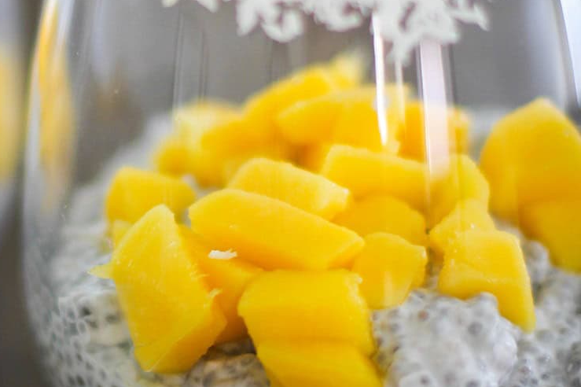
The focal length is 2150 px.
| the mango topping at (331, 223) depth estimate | 285 millimeters |
